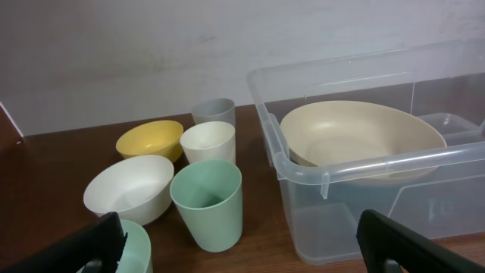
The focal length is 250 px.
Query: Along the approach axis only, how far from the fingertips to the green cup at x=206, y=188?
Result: That'd be 167 mm.
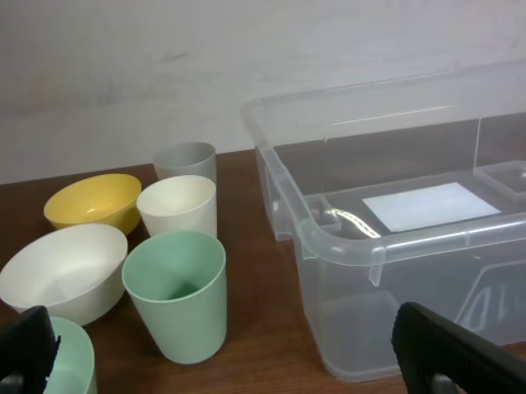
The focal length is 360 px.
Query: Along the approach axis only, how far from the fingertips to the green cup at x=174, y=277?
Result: That'd be 167 mm.
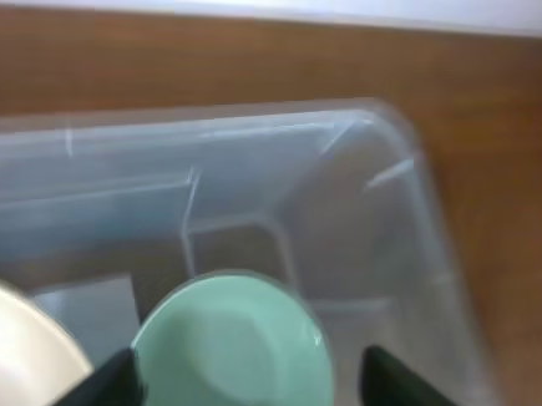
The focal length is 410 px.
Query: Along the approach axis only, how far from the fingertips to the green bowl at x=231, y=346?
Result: That'd be 118 mm.
